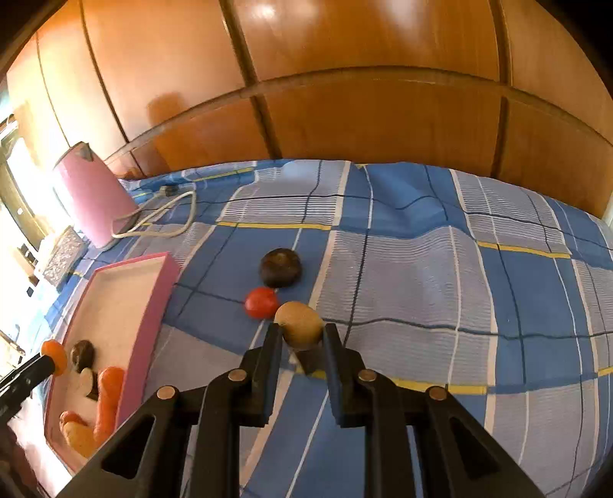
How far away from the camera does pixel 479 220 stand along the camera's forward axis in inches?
8.61

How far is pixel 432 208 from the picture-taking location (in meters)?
0.227

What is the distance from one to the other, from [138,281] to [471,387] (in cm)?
39.6

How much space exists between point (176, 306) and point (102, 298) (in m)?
0.178

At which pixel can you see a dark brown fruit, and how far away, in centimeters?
(281, 267), 22.2 centimeters

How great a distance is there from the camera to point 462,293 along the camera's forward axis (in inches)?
6.69

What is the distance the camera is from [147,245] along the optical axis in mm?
340

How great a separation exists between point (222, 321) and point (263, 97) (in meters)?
0.338

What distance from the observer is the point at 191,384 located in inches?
6.92

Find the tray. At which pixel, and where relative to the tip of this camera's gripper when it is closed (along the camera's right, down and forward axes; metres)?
(151, 307), offset (-0.164, 0.007, 0.087)

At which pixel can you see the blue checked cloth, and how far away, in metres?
(460,287), 0.173 metres

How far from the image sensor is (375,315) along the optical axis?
0.187 m

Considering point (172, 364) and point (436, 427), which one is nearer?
point (436, 427)

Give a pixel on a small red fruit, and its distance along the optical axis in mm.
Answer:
(261, 303), 200 mm

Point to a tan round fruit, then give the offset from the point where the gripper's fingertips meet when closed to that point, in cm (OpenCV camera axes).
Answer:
(300, 323), offset (-0.2, -0.7, -0.8)

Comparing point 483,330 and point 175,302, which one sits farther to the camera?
point 175,302

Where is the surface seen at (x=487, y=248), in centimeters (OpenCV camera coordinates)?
(20.2, -2.0, 19.8)

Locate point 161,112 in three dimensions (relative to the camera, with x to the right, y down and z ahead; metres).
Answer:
(-0.287, -0.318, 0.340)

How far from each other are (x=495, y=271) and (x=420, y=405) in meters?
0.198

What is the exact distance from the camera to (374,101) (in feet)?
0.870

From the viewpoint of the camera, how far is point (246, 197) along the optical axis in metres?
0.343

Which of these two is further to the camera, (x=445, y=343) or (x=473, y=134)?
(x=473, y=134)
